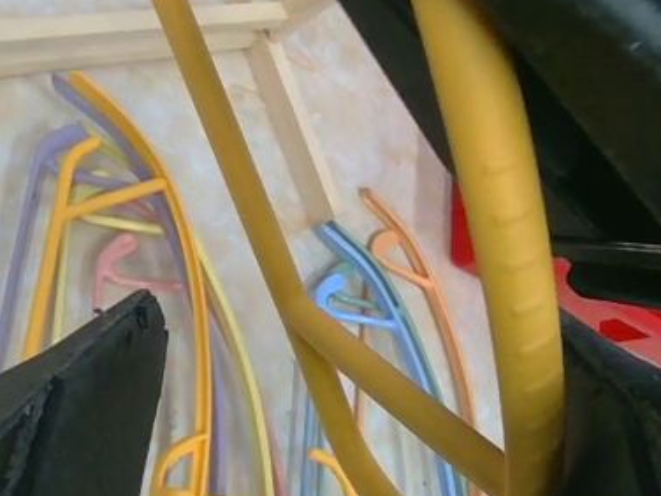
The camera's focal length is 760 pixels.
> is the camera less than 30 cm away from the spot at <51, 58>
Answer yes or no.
No
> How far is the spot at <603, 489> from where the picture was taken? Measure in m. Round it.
Roughly 0.10 m from the viewpoint.
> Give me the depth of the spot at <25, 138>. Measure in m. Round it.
Approximately 0.39 m.
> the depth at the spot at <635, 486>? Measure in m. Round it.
It's roughly 0.09 m from the lens.
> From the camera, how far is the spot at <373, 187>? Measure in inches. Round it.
Roughly 22 in.
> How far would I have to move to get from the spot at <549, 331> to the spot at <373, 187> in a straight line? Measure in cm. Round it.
Looks like 48 cm.
